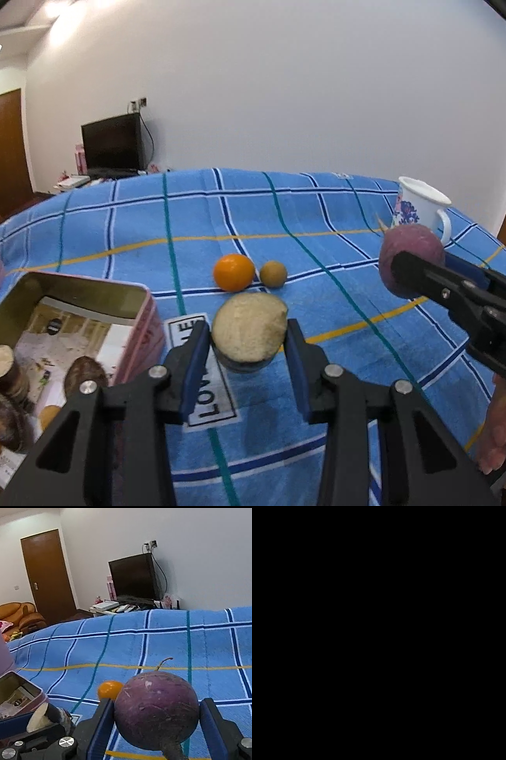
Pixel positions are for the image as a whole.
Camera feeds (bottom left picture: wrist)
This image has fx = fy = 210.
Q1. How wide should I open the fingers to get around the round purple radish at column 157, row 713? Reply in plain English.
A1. I'd put it at 0.048 meters.

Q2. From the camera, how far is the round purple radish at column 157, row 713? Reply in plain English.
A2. The round purple radish at column 157, row 713 sits about 0.100 meters away.

